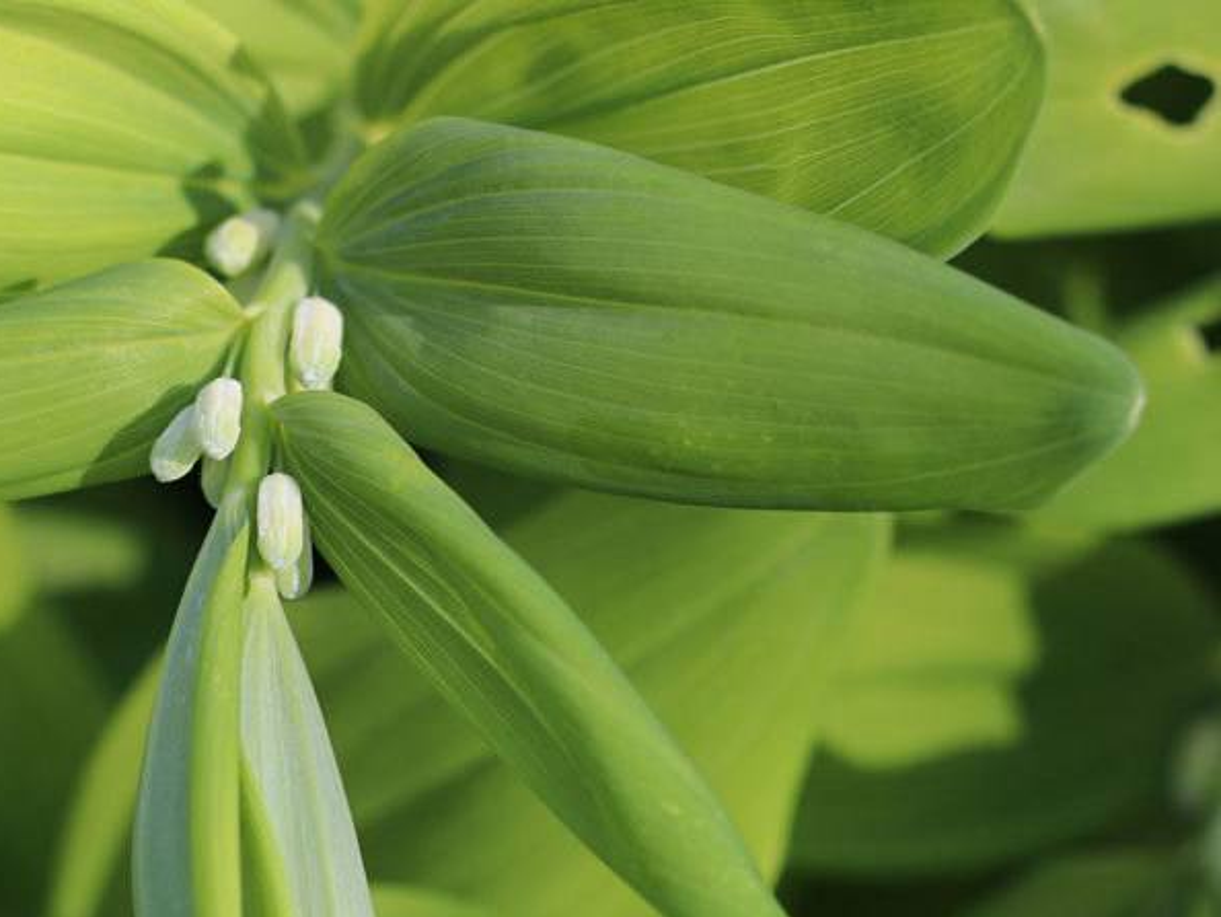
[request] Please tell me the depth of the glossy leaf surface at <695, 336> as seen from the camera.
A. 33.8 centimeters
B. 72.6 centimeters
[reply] A
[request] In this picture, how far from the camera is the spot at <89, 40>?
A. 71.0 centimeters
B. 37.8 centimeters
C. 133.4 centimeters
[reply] B
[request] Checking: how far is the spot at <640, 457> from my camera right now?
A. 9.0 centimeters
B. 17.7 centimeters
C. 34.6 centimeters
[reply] C
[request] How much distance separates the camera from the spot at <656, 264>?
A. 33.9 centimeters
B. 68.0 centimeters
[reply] A
